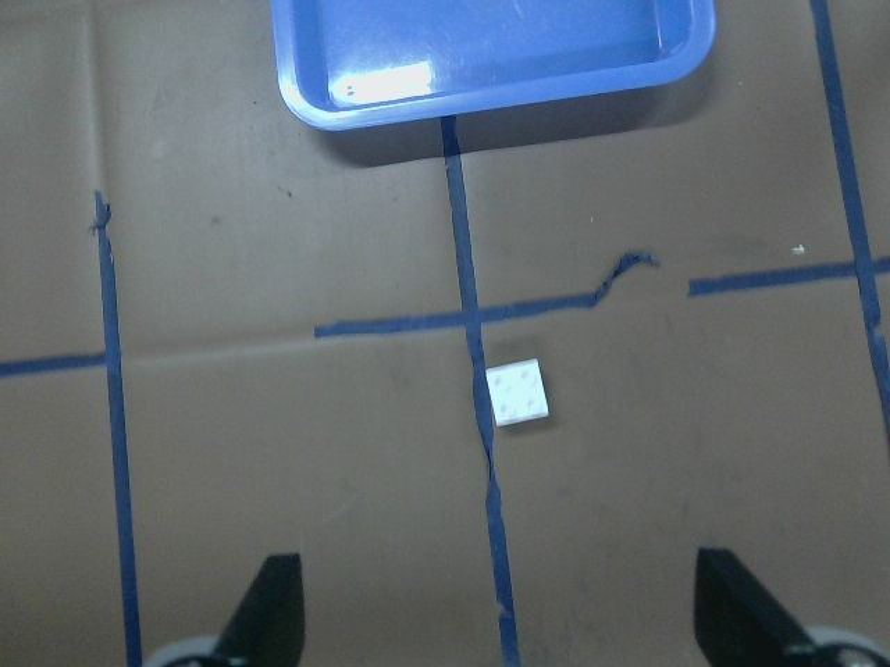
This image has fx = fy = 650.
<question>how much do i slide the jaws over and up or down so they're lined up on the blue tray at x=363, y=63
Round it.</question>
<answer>left 7 centimeters / up 21 centimeters</answer>
